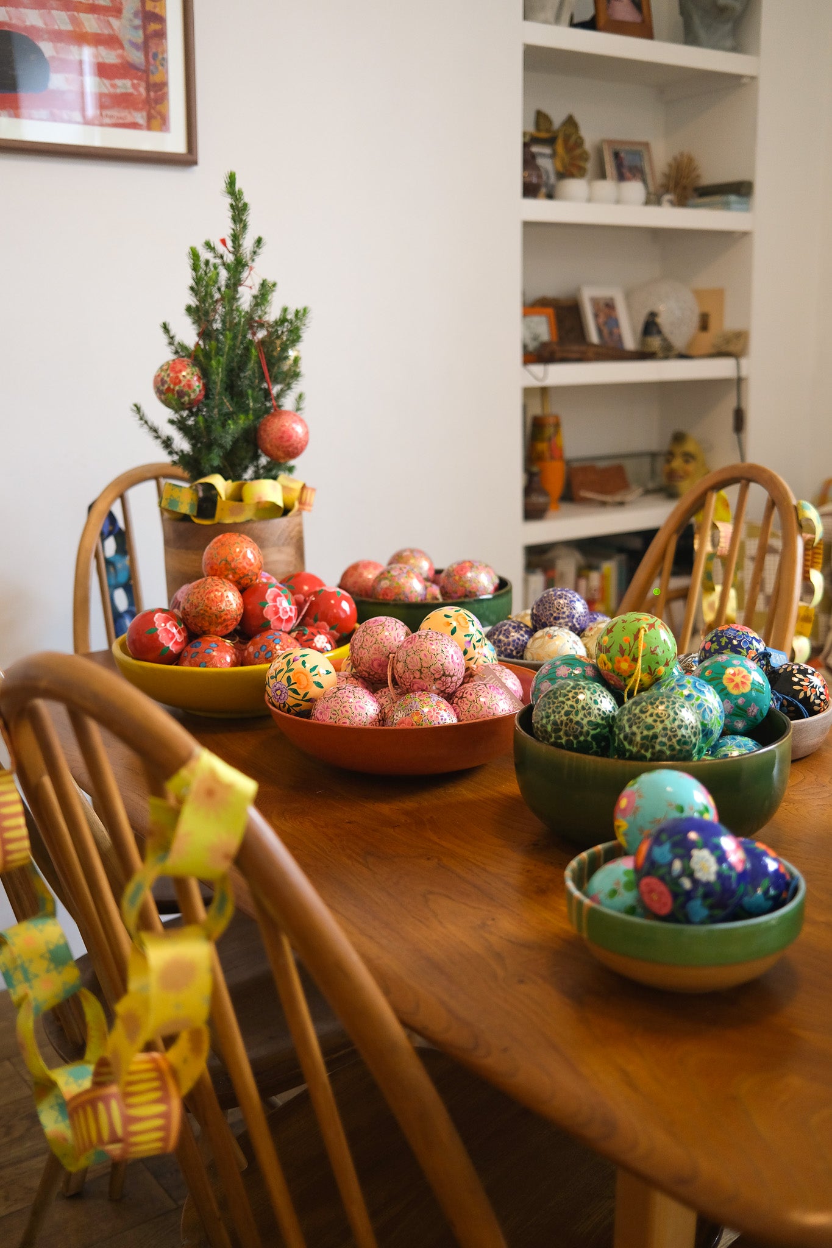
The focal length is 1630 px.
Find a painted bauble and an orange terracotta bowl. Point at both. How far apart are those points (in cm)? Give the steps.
Painted bauble: pixel (691, 871), depth ~ 110.7 cm
Orange terracotta bowl: pixel (405, 743), depth ~ 145.4 cm
Gap across the image ~ 20.6 cm
Depth gap = 145.4 - 110.7 = 34.7 cm
Distance = sqrt(gap across the image**2 + depth gap**2) = sqrt(20.6**2 + 34.7**2) = 40.4 cm
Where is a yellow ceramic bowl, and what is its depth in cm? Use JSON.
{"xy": [200, 684], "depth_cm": 166.7}
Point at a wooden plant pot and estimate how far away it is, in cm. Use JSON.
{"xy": [259, 532], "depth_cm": 193.2}
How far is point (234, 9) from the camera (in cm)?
268.0
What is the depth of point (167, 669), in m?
1.667
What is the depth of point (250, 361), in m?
1.969
